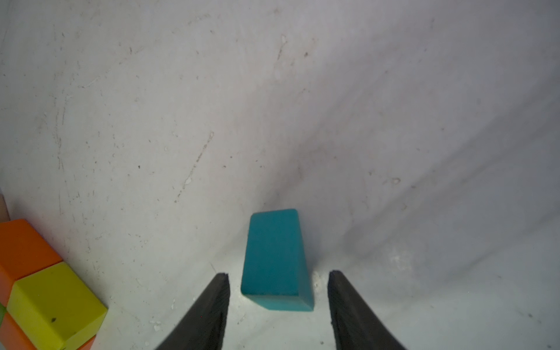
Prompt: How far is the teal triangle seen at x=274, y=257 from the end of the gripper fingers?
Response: 1.1 centimeters

